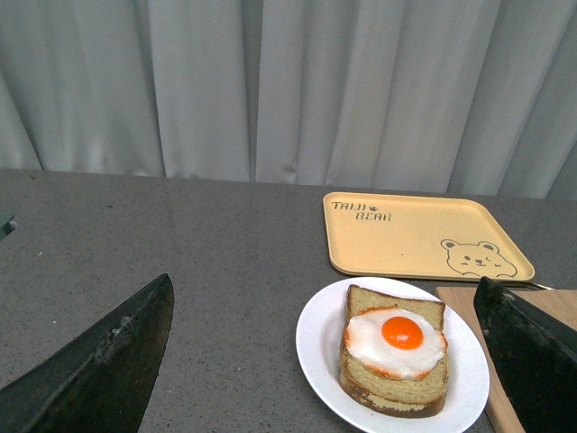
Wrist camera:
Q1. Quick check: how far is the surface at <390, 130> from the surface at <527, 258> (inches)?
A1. 12.6 inches.

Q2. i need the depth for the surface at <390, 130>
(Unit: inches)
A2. 26.9 inches.

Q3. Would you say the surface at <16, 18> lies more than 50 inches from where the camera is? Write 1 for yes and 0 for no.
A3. 0

